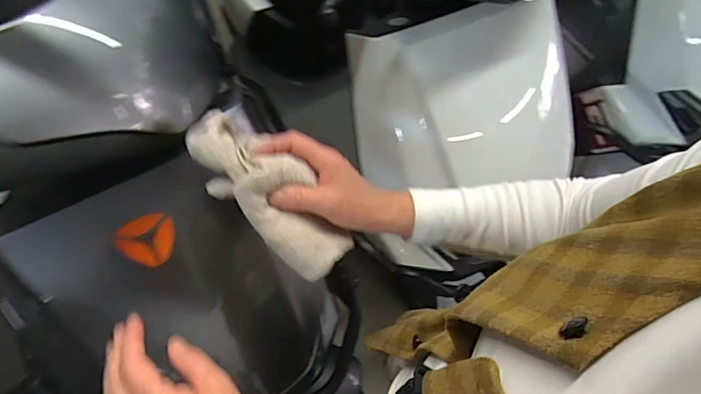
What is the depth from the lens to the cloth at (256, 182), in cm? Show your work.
Edge pixels: (196, 122), (343, 256)
Actual size across the view ≈ 18.8 cm
Apparent size = sqrt((343 - 196)^2 + (256 - 122)^2) = 199 px
Focal length ≈ 440 px
Distance = focal length * actual size / apparent size = 440 * 18.8 / 199 = 41.6 cm
